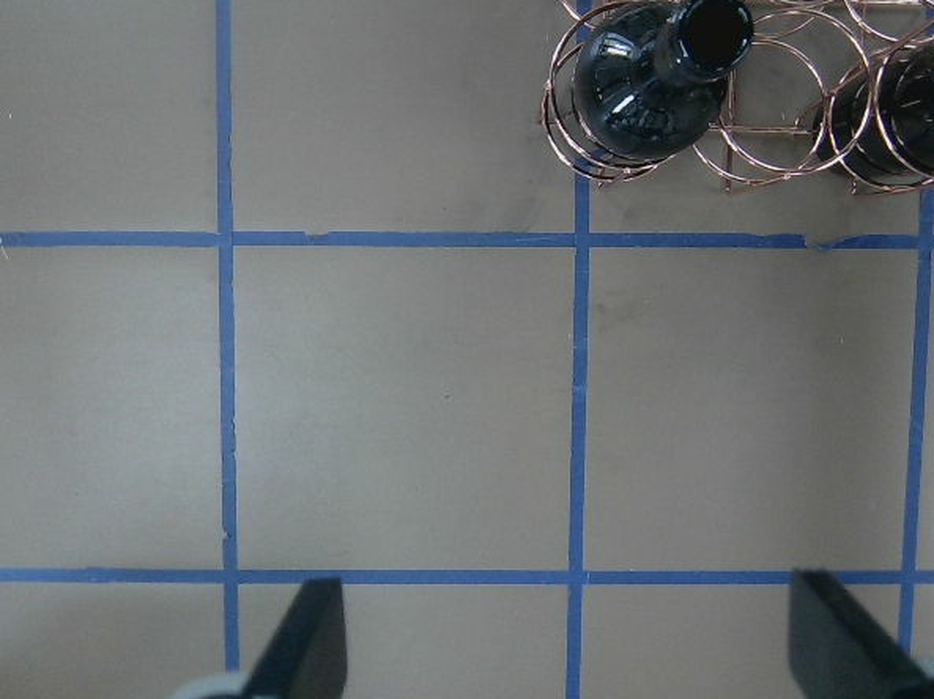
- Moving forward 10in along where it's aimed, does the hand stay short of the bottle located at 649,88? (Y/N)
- N
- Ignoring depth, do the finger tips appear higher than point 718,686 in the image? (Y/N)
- Y.
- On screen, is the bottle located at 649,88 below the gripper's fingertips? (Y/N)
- N.
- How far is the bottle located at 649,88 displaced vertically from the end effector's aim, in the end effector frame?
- Move 5.6in up.
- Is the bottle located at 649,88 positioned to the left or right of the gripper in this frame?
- From what I can see, right.
